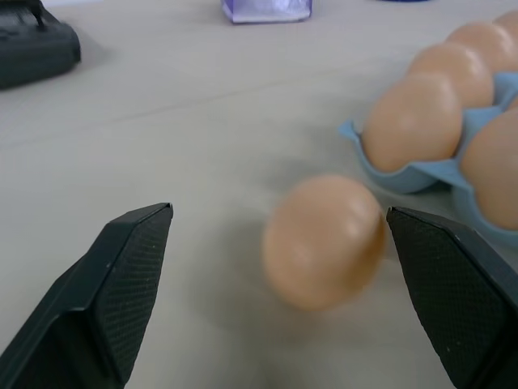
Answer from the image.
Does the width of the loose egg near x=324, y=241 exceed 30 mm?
yes
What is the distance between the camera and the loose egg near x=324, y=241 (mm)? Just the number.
96
